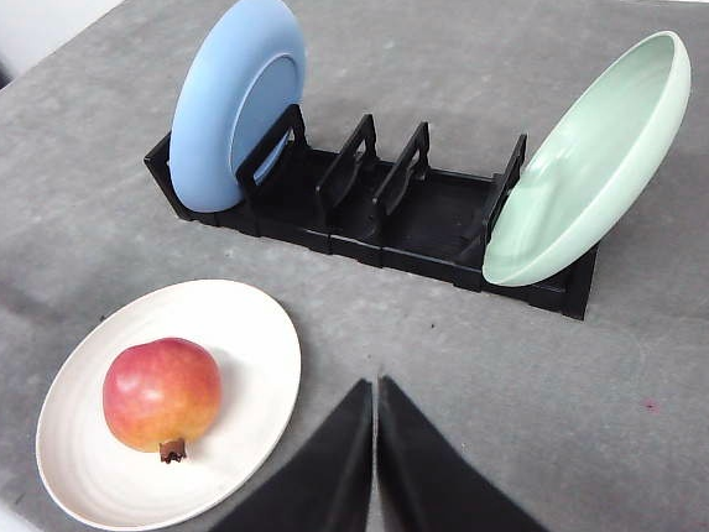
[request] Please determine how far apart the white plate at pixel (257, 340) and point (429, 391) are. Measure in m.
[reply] 0.145 m
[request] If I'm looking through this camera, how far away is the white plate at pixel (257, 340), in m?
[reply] 0.455 m
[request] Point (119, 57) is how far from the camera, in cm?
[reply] 84.0 cm
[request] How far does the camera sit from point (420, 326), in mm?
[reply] 444 mm
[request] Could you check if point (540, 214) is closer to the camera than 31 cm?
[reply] no
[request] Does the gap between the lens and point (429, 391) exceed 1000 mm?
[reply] no
